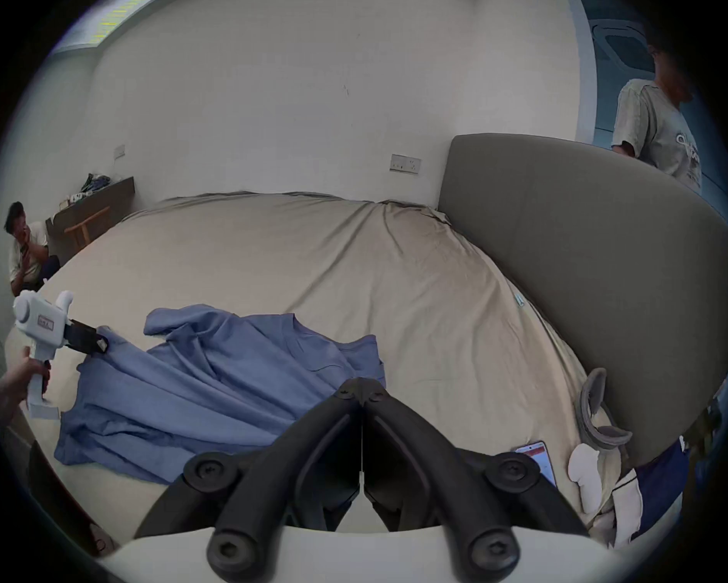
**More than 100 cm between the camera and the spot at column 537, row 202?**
no

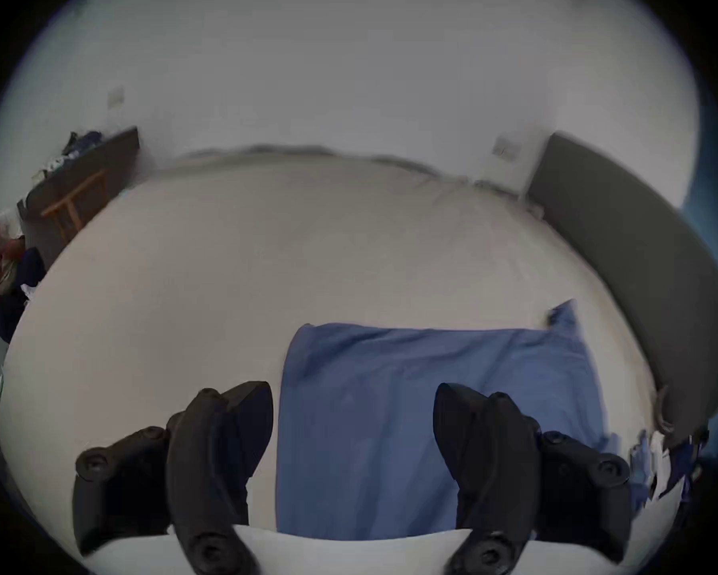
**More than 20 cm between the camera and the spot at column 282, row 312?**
yes

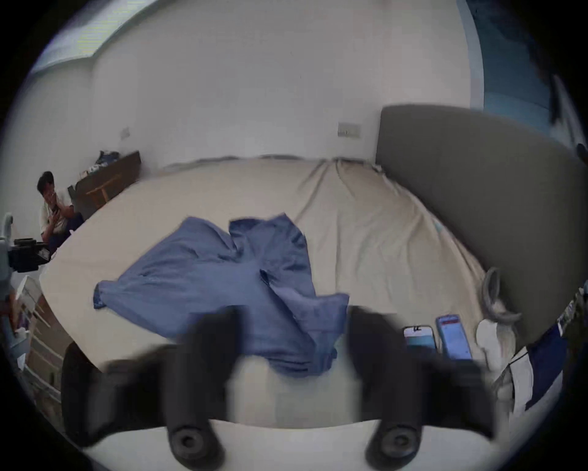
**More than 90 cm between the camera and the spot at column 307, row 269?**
no

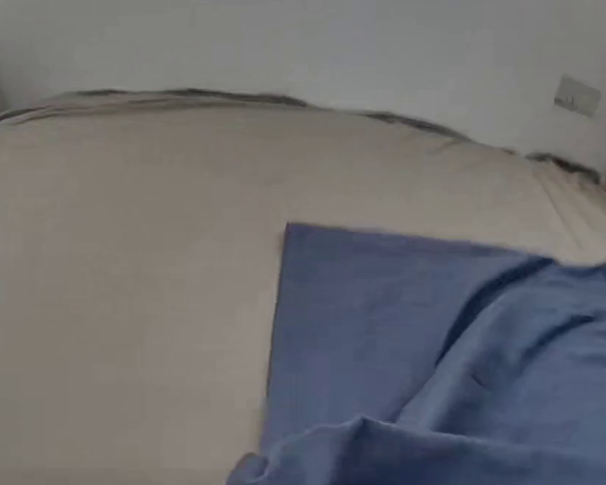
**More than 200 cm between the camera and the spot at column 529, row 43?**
no

